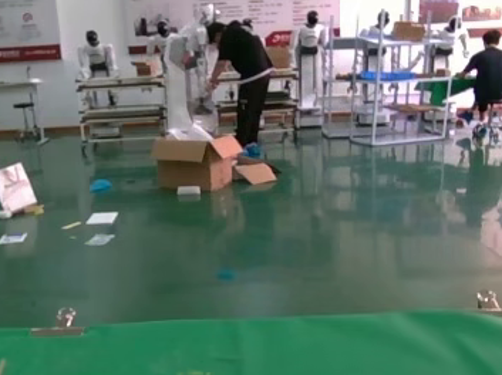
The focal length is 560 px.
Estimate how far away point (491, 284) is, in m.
2.695
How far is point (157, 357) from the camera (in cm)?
69.0
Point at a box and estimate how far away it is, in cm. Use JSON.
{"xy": [185, 164], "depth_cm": 451.9}
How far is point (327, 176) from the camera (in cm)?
500.3
